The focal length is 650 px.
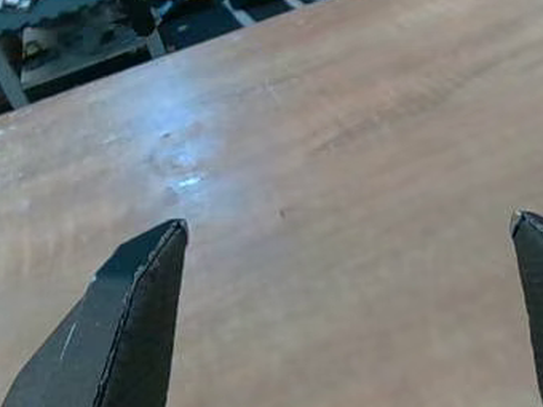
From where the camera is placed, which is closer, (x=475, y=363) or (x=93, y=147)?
(x=475, y=363)

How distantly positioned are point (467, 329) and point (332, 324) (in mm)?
52

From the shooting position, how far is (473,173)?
0.318 meters

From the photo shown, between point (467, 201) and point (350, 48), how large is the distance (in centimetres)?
20.9

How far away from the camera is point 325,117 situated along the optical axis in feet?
1.314

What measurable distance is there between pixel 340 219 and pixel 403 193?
0.112 ft

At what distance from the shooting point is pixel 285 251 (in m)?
0.308

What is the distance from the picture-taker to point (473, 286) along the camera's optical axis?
0.850ft

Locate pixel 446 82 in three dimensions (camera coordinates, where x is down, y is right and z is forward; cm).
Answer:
(-7.6, 11.0, 39.8)

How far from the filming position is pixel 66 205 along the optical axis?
1.305ft

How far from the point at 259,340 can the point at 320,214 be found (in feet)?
0.268

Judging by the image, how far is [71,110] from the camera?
0.512 meters

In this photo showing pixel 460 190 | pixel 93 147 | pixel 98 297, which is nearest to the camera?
pixel 98 297

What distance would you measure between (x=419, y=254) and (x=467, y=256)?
2.0cm

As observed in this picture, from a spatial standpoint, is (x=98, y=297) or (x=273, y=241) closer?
(x=98, y=297)

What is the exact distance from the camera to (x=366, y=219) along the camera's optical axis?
31.1cm

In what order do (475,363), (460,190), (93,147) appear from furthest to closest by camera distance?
(93,147) > (460,190) > (475,363)

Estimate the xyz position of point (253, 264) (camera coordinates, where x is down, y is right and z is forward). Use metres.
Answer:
(0.028, -0.008, 0.306)

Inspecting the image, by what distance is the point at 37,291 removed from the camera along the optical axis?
33.5 cm

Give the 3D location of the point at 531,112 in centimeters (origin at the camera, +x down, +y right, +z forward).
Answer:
(-5.0, 14.2, 34.7)

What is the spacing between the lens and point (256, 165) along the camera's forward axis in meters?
0.378

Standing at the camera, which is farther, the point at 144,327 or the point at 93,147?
the point at 93,147

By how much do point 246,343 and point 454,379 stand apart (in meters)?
0.083
